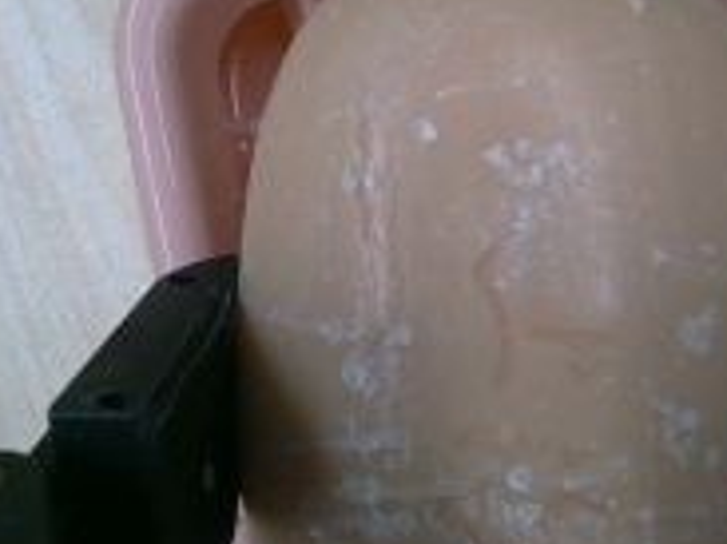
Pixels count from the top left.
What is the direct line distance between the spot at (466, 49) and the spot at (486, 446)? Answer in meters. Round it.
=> 0.03
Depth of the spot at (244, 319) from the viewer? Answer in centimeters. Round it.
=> 8
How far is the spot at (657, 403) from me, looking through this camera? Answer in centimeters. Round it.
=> 7
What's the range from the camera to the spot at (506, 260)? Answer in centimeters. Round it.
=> 7
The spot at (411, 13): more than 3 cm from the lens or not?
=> Yes
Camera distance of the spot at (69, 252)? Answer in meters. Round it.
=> 0.14
